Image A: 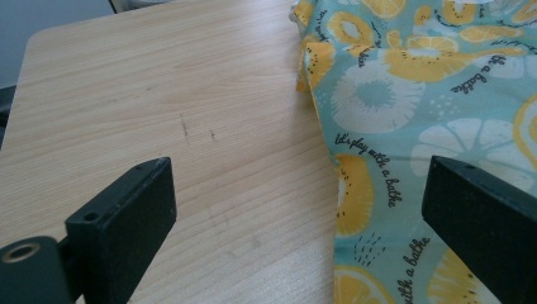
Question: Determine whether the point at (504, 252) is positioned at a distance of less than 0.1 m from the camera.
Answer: Yep.

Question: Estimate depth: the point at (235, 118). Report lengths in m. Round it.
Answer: Looks like 0.24 m.

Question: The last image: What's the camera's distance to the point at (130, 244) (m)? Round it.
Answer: 0.07 m from the camera.

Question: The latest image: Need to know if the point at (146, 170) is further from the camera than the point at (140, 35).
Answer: Nope.

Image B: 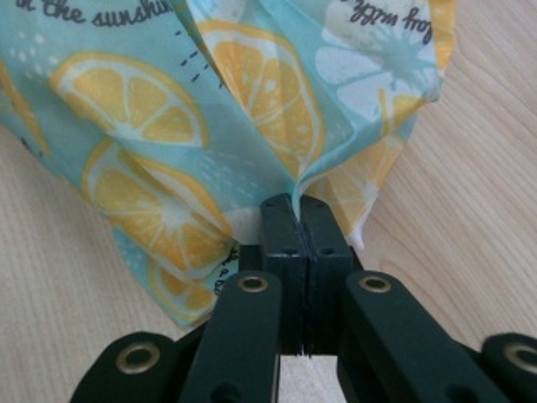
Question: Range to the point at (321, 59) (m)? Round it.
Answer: Close to 0.11 m.

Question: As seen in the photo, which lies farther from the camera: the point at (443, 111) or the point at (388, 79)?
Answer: Looks like the point at (443, 111).

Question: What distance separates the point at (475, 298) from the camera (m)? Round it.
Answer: I'd say 0.15 m.

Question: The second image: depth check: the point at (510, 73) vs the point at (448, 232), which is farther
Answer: The point at (510, 73) is further.

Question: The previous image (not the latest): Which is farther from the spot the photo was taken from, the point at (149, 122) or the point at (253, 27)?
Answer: Probably the point at (253, 27).

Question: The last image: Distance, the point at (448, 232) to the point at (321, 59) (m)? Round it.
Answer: About 0.09 m, straight-line.

